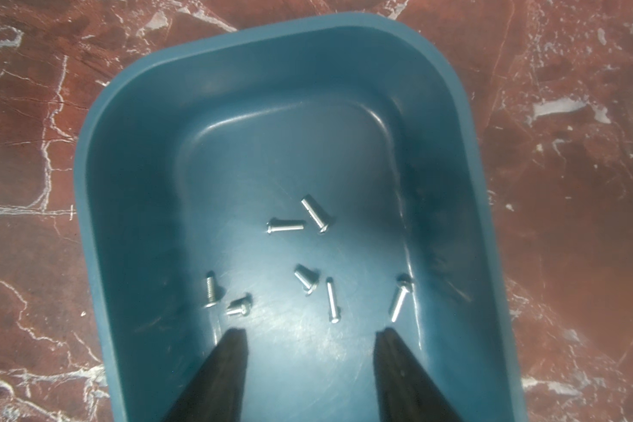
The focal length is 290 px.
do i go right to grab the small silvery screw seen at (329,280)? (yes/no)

Yes.

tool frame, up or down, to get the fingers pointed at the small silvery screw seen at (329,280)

Down.

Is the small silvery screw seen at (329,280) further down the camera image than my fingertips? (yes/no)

No.

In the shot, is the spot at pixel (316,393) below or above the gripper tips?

Below.

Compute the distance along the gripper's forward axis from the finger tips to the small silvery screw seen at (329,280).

~7.3cm.

